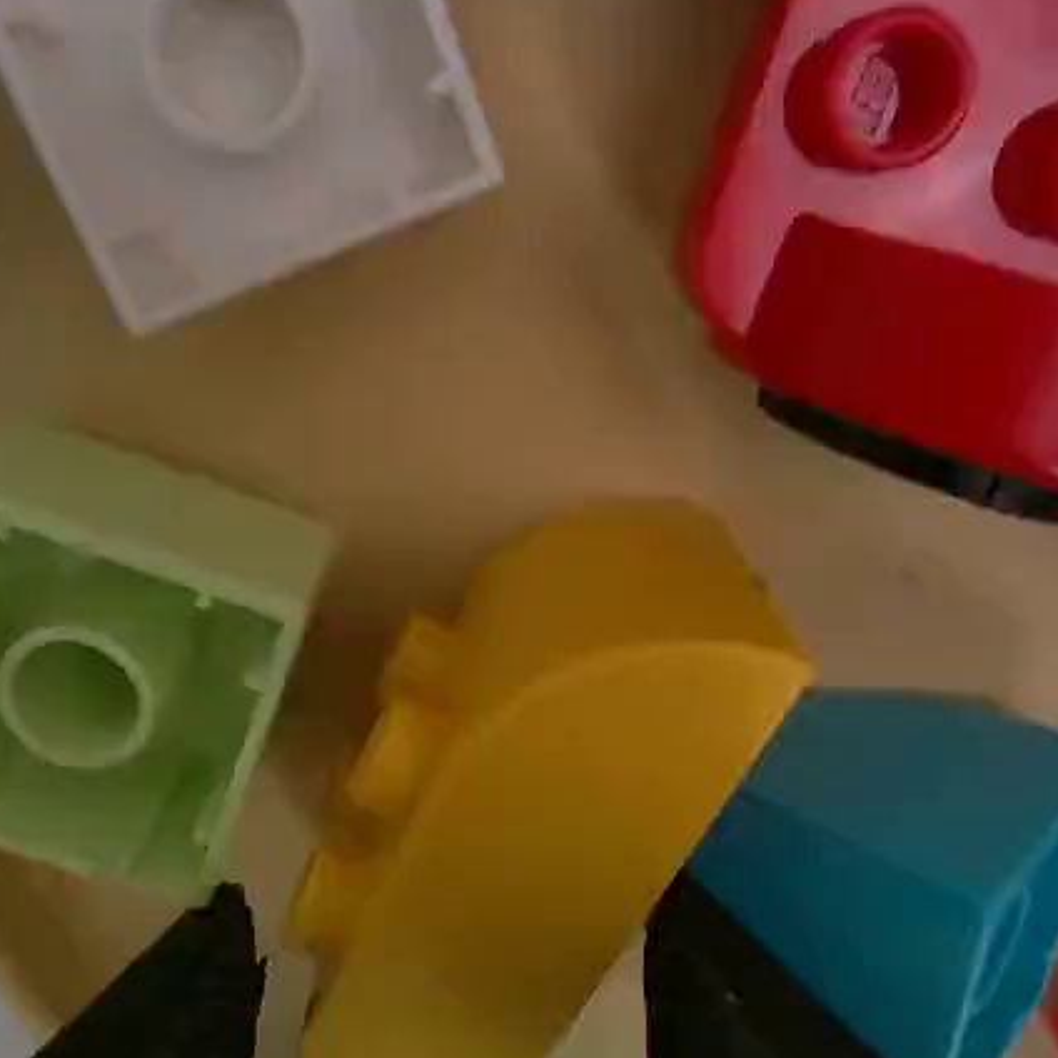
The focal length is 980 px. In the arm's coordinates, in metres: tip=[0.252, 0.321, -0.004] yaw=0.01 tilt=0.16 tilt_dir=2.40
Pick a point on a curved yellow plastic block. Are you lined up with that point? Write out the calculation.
Curved yellow plastic block: pixel (550, 894)
Going straight down, the gripper lands at: (450, 929)
Gap right in the picture ≈ 0.009 m
Gap up in the picture ≈ 0.015 m
Picture right, in the arm's axes = (cos(yaw), sin(yaw)) = (cos(0.01), sin(0.01)) = (1.000, 0.010)
Picture up, in the arm's axes = (-sin(yaw), cos(yaw)) = (-0.010, 1.000)
Move = gap right × picture right + gap up × picture up = 0.009 × (1.000, 0.010) + 0.015 × (-0.010, 1.000) = (0.009, 0.015) m
Goal = tip + move = (0.252, 0.321) + (0.009, 0.015) = (0.261, 0.336) m
Length of the move = √(0.009² + 0.015²) = 0.017 m
Lined up (within 0.02 m)? 0.017 < 0.02, so yes
